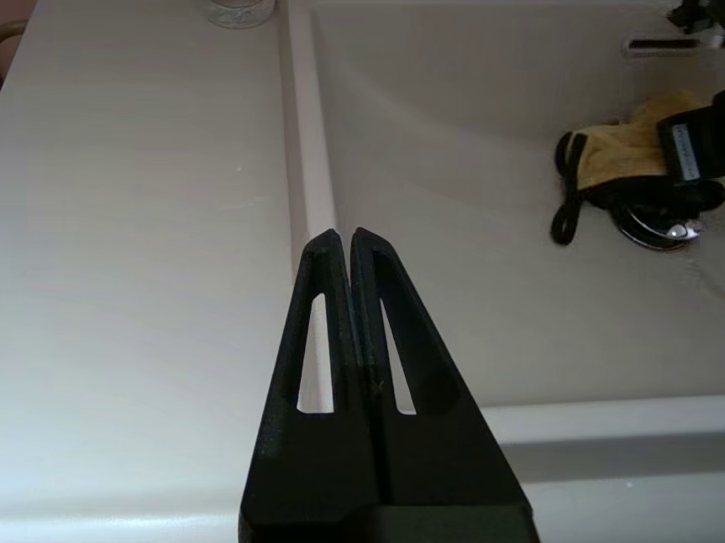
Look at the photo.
- the sink basin at (x=472, y=315) z-depth: 39.4 cm
- range to the worktop at (x=96, y=257): 30.6 cm
- distance the spot at (x=702, y=18) to the spot at (x=433, y=247): 26.2 cm
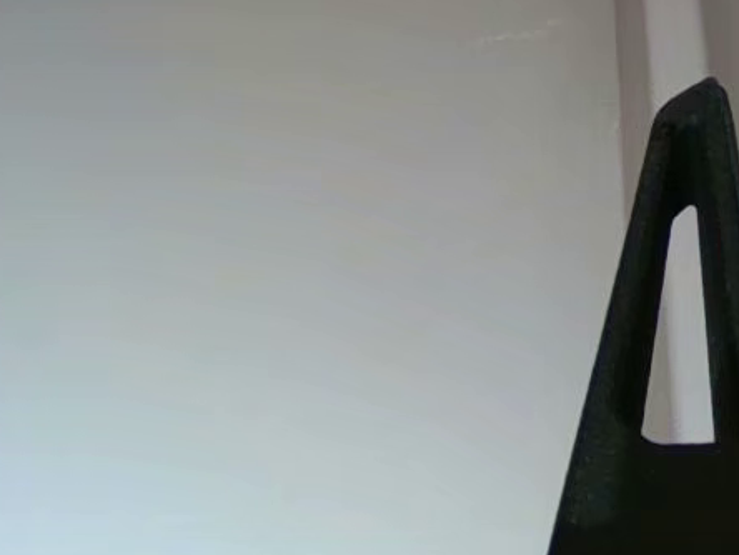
- the spot at (x=391, y=147) z-depth: 32.9 cm
- range to the spot at (x=516, y=312): 29.3 cm
- distance the spot at (x=391, y=147) to the spot at (x=516, y=312): 6.9 cm
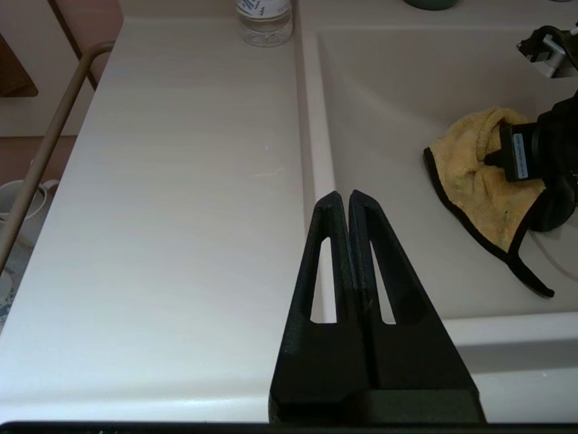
- the counter at (x=177, y=181) z-depth: 35.1 cm
- range to the mustard-yellow towel at (x=475, y=181): 38.1 cm
- distance the spot at (x=60, y=315) to the counter at (x=177, y=181): 13.9 cm
